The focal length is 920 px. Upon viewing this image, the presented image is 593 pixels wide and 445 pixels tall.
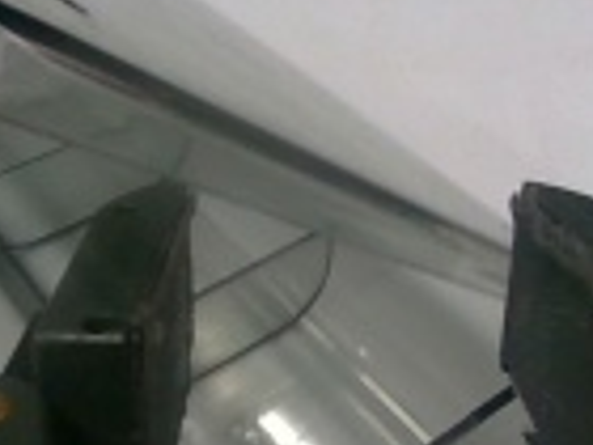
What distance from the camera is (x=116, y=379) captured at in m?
0.072

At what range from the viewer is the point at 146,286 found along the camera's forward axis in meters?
0.079

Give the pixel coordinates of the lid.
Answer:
(65, 52)

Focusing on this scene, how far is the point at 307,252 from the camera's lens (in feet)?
0.631

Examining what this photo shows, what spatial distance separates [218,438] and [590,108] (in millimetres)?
157

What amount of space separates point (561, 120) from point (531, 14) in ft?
0.200

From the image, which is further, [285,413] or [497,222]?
[497,222]

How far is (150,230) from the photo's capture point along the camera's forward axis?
90 mm

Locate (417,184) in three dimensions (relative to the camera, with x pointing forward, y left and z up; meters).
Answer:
(0.241, -0.031, 0.010)

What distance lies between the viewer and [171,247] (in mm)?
88

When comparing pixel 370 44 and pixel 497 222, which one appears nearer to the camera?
pixel 497 222

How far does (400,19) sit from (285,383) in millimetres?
160

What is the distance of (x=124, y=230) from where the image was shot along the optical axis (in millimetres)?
90

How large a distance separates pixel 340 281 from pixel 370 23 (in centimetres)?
12.8

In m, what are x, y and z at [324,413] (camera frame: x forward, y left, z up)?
(0.191, -0.005, -0.039)

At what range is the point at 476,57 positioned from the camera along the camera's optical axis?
0.296 metres

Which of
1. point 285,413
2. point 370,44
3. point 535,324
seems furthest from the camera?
point 370,44

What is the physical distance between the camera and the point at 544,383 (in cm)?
9.2
